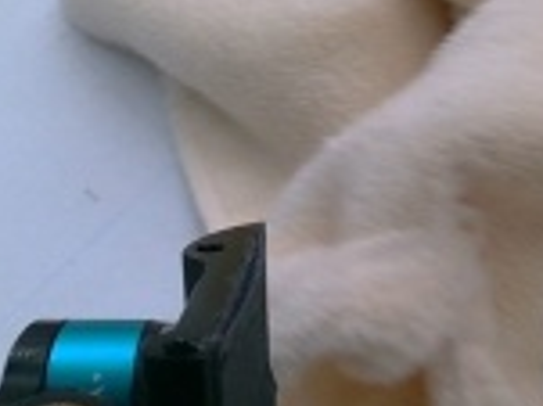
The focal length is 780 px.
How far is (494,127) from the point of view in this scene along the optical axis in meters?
0.16

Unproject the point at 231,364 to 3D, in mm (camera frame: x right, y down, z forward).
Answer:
(-4, 17, 81)

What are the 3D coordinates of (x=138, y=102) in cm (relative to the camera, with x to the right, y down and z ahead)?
(-4.3, -3.2, 26.2)

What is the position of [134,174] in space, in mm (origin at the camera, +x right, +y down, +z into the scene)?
(-41, -9, 245)

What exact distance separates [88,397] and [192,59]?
17.4 centimetres

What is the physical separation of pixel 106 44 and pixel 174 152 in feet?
0.18

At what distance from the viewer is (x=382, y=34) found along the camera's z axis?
221 millimetres

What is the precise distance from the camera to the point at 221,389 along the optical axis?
0.253ft

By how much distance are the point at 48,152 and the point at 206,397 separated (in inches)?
7.51

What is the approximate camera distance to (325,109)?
0.22 metres

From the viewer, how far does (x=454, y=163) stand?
164 millimetres

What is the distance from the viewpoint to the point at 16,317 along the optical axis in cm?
22.0

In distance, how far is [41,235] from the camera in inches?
9.26

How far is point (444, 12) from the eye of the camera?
0.23 m

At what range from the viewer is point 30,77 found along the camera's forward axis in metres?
0.27

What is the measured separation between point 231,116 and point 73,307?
0.07 meters
